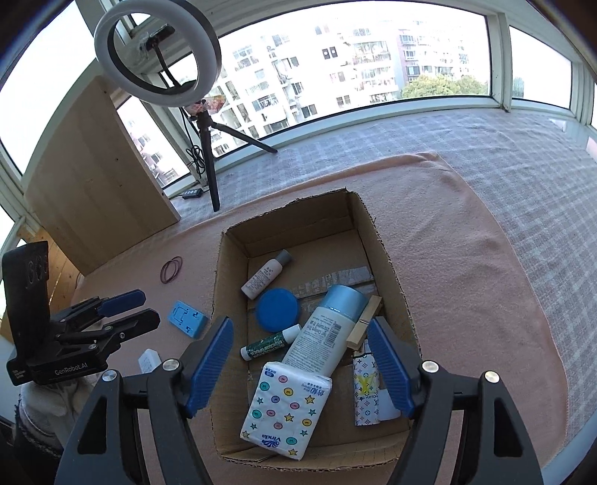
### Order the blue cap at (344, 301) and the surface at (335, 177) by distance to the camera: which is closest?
blue cap at (344, 301)

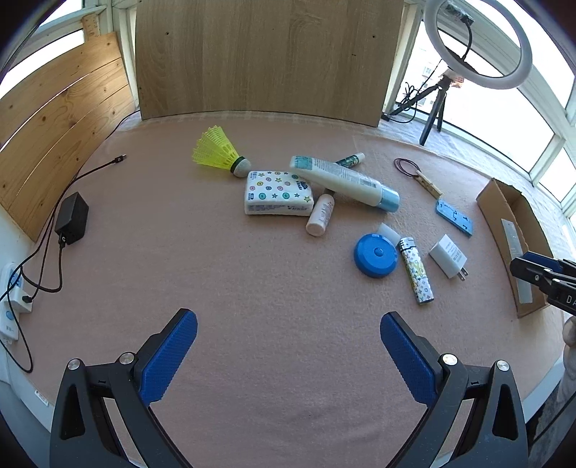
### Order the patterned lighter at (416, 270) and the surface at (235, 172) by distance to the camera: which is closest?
patterned lighter at (416, 270)

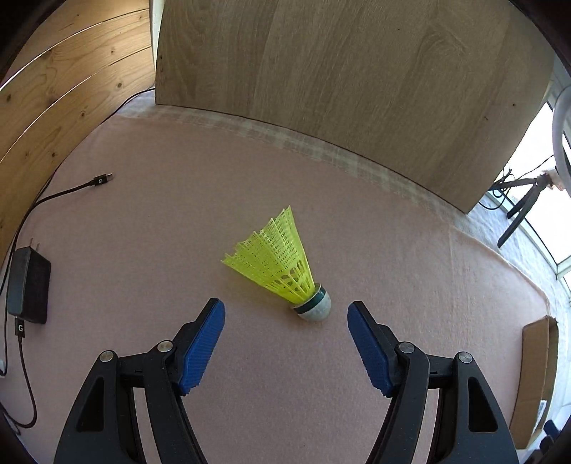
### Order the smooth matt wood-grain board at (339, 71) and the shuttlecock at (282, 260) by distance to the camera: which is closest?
shuttlecock

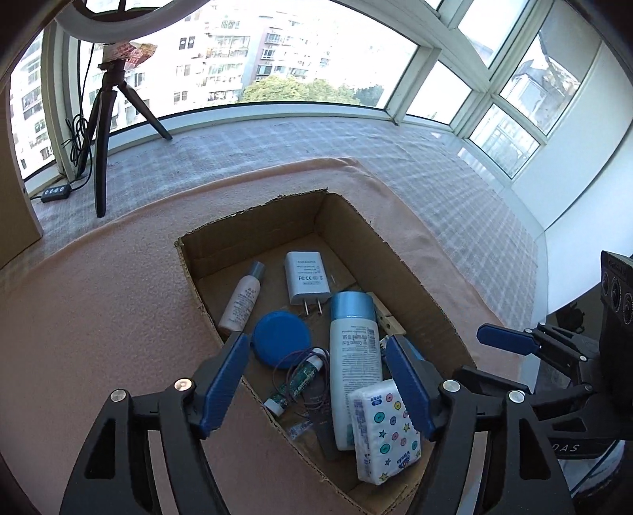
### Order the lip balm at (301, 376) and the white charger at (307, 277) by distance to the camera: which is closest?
lip balm

